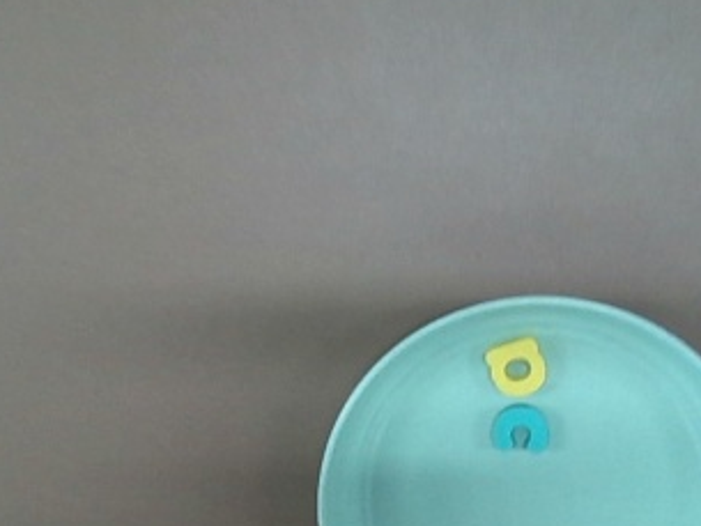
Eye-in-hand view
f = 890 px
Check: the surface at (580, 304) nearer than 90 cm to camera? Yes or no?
Yes
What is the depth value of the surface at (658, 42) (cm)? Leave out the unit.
39.5
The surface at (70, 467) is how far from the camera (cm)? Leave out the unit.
44.3
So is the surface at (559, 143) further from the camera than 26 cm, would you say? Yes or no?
Yes
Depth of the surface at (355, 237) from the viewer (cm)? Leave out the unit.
41.7
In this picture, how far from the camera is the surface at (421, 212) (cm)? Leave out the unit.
41.2
